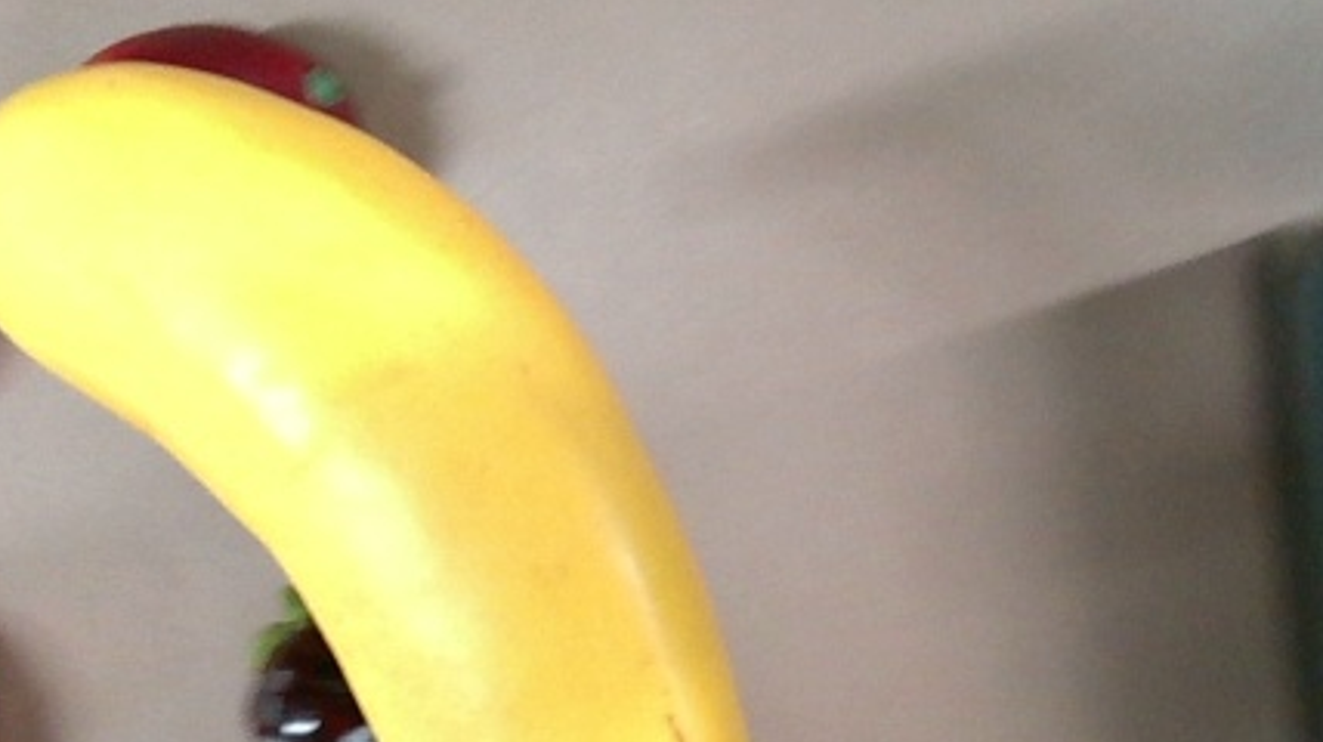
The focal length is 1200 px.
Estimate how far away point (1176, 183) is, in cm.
29.0
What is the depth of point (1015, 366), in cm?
31.1
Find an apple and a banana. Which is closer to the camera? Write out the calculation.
Apple: at (255, 57), depth ≈ 29.0 cm
Banana: at (199, 248), depth ≈ 11.0 cm
Comparison: 11.0 < 29.0
Answer: banana
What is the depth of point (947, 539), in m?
0.33
